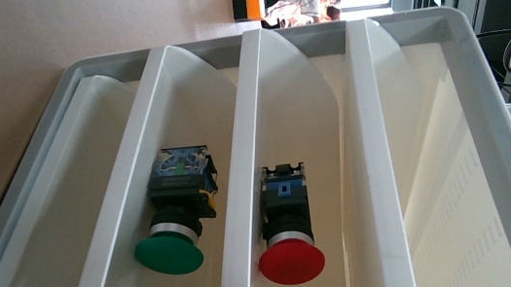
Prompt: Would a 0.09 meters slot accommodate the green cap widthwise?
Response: yes

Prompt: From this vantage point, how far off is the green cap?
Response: 0.209 meters

